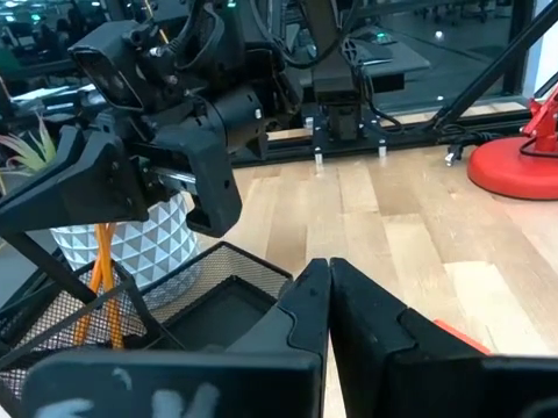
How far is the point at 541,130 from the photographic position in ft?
1.54

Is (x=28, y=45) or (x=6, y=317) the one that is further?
(x=28, y=45)

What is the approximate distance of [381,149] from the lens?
2.048ft

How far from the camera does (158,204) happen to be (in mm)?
356

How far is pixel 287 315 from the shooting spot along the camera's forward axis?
0.233ft

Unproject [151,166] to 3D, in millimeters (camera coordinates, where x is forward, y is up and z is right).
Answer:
(235, 26, -79)

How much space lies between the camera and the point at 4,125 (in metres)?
1.90

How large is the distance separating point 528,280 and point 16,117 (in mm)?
2234

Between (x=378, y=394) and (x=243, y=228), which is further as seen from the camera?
(x=243, y=228)

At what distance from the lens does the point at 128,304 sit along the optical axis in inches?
11.63

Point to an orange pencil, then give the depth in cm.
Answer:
(104, 261), 28.6 cm

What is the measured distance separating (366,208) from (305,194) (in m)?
0.10

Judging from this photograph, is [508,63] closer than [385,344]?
No

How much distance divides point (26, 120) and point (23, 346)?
81.10 inches

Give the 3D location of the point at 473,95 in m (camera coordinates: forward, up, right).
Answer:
(0.582, 0.177, 0.305)

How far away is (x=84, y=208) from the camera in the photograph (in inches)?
8.93

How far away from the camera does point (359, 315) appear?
7.1cm

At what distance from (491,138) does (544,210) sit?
0.18 m
